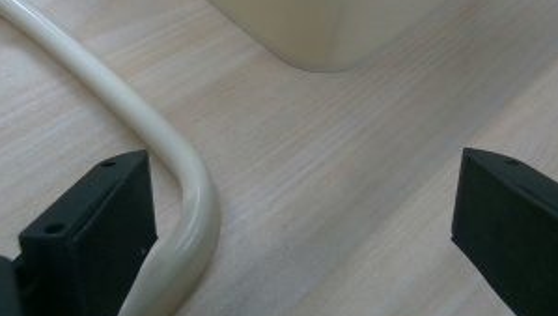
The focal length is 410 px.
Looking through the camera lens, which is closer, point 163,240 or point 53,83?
point 163,240

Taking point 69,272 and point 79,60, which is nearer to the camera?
point 69,272

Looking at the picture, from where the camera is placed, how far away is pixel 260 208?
5.34 inches

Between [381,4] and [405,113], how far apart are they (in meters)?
0.042

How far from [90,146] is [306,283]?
87 millimetres

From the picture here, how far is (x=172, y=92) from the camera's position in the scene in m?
0.155

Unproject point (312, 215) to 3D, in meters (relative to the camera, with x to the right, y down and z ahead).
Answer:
(0.011, 0.019, 0.136)

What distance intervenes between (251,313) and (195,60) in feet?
0.324

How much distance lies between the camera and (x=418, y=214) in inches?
5.51

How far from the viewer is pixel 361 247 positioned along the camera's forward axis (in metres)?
0.133

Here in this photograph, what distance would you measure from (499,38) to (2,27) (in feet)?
0.710

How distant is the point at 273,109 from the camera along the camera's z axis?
0.509 ft

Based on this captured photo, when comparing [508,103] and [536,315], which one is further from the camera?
[508,103]

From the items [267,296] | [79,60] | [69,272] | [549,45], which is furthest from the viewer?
[549,45]

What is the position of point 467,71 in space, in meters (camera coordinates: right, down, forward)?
(0.081, -0.037, 0.173)

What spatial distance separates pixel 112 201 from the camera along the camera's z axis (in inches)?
2.96

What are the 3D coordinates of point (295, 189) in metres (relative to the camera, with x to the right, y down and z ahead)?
(0.006, 0.011, 0.140)

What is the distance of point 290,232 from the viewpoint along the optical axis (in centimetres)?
13.3

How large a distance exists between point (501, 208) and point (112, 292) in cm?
7.7

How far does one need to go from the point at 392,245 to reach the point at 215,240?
0.188 feet

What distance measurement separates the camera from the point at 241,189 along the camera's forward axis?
13.8 cm

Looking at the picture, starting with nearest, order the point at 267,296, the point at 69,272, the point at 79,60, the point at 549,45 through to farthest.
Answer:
the point at 69,272 < the point at 267,296 < the point at 79,60 < the point at 549,45

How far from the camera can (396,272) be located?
5.12 inches
